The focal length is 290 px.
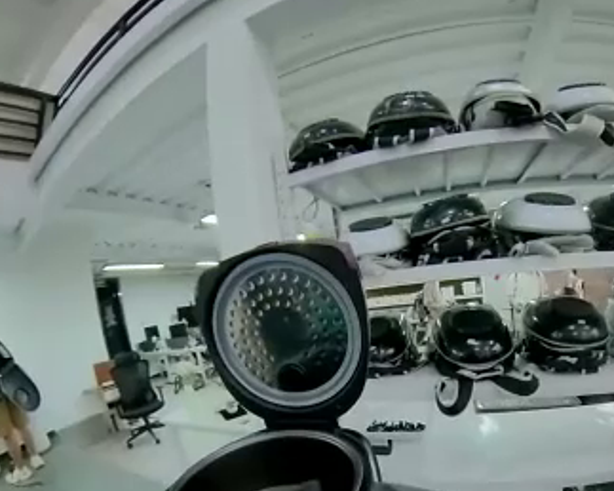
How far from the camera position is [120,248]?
16.014ft

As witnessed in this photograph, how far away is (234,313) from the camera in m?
0.436

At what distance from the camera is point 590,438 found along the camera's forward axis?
70.8 centimetres

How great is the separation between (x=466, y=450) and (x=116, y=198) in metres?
3.920

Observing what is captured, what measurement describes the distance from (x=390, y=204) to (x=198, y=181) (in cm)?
256.9

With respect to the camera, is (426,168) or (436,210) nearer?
(436,210)

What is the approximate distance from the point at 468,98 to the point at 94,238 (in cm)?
519.3

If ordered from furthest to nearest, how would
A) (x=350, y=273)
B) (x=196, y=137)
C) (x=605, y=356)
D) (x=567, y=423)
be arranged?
1. (x=196, y=137)
2. (x=567, y=423)
3. (x=605, y=356)
4. (x=350, y=273)

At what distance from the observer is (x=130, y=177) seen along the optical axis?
294.2 centimetres

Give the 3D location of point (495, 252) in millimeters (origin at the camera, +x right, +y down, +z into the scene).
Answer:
(624, -12, 869)

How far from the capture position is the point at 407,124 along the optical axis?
0.946 metres

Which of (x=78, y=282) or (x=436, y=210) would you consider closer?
(x=436, y=210)

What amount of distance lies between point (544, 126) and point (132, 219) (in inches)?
162.26

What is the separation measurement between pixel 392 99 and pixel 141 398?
415.3cm

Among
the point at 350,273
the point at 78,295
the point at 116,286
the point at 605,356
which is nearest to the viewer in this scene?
the point at 350,273

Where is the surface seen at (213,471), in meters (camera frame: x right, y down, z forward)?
(-0.141, 0.295, 0.308)

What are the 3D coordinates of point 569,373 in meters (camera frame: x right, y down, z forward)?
(0.925, 0.380, 0.697)

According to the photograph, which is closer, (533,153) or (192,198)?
(533,153)

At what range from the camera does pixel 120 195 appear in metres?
3.220

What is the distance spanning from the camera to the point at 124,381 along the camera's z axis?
324.4 cm

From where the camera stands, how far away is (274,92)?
1.387 m

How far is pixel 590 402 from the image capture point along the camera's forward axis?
39.84 inches

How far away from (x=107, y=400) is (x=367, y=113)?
4484mm
